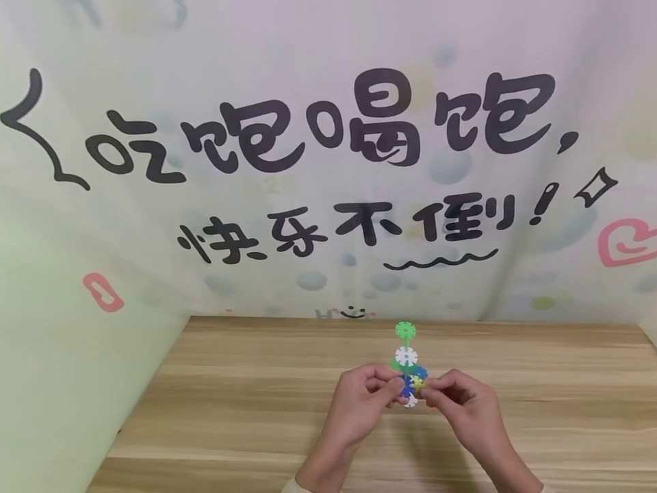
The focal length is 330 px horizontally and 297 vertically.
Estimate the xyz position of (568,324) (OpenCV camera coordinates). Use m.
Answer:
(0.528, 0.191, 0.671)

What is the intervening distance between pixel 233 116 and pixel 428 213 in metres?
0.31

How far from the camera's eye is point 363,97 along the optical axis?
1.316 ft

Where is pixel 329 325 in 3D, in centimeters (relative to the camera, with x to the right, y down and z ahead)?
(0.4, 19.7, 74.1)

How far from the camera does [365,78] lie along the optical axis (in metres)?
0.39

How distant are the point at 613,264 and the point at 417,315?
389mm

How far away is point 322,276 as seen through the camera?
647mm

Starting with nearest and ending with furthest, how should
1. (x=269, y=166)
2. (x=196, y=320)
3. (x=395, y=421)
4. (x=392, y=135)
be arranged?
(x=392, y=135) → (x=269, y=166) → (x=395, y=421) → (x=196, y=320)

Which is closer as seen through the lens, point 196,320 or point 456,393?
point 456,393

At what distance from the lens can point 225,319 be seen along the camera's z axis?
0.78m

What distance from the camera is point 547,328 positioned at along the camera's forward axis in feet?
2.19

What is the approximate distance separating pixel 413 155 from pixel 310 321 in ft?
1.57

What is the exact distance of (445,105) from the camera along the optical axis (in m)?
0.39

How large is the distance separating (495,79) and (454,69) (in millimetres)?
50

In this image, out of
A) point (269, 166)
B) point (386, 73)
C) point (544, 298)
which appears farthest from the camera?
point (544, 298)

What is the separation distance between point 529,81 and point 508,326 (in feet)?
1.78

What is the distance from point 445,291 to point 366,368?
27.1 centimetres

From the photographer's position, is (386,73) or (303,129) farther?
(303,129)

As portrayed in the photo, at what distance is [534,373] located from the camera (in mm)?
593

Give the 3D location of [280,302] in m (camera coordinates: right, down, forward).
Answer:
(-0.100, 0.132, 0.711)

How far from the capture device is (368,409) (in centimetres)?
39.8

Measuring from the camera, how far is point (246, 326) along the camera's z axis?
75.7 centimetres
